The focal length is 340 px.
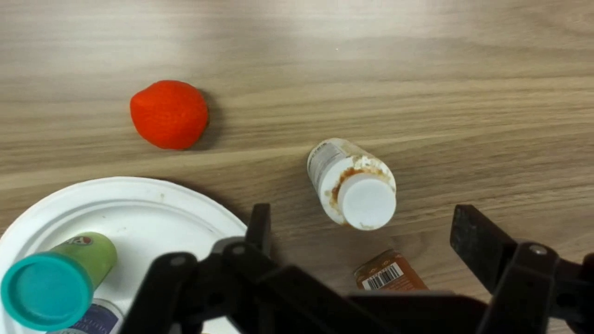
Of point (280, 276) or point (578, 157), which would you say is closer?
point (280, 276)

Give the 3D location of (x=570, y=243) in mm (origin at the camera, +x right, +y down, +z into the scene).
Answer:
(228, 62, 286)

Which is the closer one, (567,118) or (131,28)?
(131,28)

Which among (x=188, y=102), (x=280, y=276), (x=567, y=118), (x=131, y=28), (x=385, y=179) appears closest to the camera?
(x=280, y=276)

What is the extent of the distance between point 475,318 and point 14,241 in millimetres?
291

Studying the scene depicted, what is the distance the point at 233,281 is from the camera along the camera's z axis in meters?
0.110

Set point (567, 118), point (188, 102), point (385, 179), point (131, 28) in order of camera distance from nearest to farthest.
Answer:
point (385, 179)
point (188, 102)
point (131, 28)
point (567, 118)

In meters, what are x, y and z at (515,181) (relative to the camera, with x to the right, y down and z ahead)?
(0.172, 0.010, 0.271)

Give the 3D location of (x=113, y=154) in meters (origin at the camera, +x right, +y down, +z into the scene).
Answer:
(-0.134, -0.011, 0.247)

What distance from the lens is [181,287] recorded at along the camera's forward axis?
0.096 meters

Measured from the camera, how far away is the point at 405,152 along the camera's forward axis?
260 millimetres

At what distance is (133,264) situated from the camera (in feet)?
0.873

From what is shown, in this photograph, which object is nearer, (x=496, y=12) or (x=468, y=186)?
(x=496, y=12)

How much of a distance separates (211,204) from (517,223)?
24.5 cm

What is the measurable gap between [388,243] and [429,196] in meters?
0.050

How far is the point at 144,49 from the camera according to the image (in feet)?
0.762

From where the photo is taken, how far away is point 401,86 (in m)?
0.249

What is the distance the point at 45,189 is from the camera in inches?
9.83

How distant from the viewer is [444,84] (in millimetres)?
250

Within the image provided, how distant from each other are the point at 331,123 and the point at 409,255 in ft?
0.420

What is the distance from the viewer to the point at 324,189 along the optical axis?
18.6 centimetres

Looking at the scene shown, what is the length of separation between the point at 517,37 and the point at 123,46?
277mm

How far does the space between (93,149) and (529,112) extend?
0.325 metres
